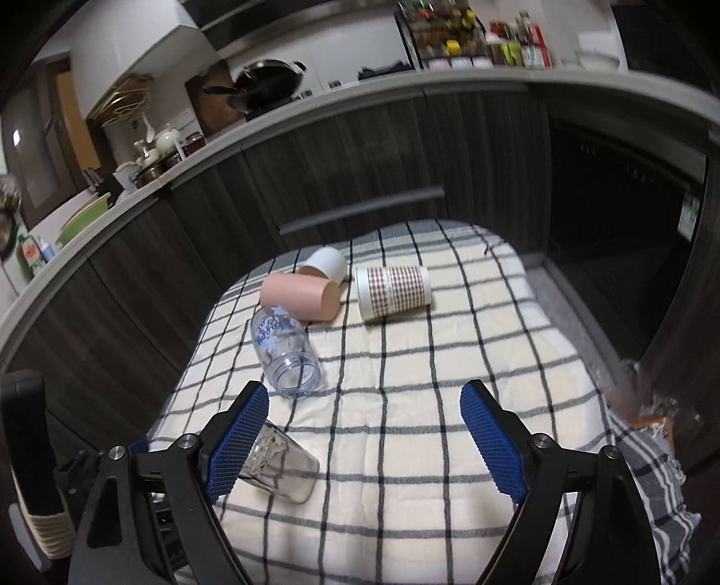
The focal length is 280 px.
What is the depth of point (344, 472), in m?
0.229
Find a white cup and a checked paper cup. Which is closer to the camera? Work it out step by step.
White cup: pixel (326, 265), depth ≈ 40.8 cm
Checked paper cup: pixel (394, 292), depth ≈ 33.7 cm
Comparison: 33.7 < 40.8
Answer: checked paper cup
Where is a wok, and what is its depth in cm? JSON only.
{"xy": [265, 85], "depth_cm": 69.9}
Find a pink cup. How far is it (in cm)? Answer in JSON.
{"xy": [301, 297], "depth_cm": 37.0}
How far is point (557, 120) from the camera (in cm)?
52.2
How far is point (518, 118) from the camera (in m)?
0.610
